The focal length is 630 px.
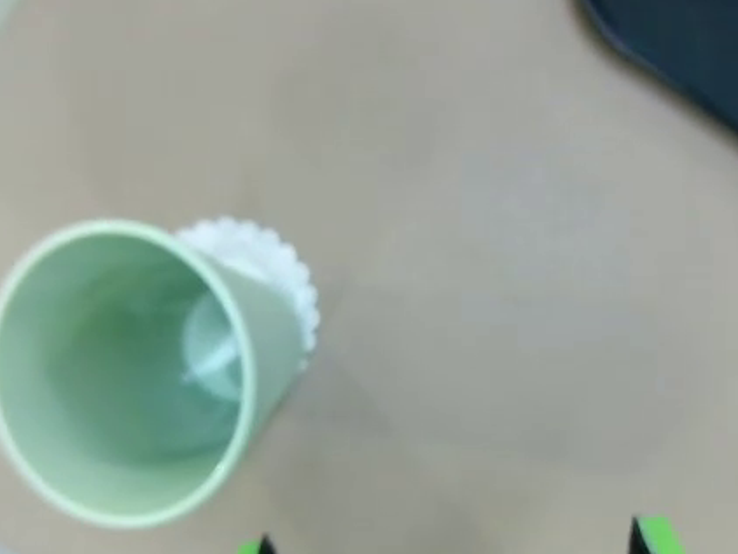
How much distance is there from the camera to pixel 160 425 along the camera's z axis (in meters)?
0.268

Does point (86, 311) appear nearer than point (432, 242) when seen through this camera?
Yes

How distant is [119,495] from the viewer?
185 millimetres

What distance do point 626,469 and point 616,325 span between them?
0.256 ft

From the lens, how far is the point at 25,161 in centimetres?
33.5

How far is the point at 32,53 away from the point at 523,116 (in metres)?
0.289

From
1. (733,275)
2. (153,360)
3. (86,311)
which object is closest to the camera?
(86,311)

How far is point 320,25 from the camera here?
328 millimetres

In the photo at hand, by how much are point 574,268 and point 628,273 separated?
3.0cm

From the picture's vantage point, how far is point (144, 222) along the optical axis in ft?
1.081

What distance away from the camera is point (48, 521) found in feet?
1.077

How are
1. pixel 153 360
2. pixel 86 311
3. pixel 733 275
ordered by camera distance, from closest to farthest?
pixel 86 311 < pixel 153 360 < pixel 733 275

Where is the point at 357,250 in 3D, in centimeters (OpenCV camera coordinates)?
(-0.6, -1.3, 32.4)

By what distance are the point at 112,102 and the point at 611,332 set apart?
29.8cm

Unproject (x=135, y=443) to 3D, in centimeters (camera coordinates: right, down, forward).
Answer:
(-9.3, 6.4, 23.7)

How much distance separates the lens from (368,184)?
32.5 cm

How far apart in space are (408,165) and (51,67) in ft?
0.720

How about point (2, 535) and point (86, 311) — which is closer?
point (86, 311)

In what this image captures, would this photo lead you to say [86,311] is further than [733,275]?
No

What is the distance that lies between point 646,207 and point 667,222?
0.57 inches

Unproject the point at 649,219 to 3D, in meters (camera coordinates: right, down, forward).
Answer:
(0.148, -0.033, 0.318)

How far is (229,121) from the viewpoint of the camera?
329 millimetres

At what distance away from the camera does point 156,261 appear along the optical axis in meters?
0.216
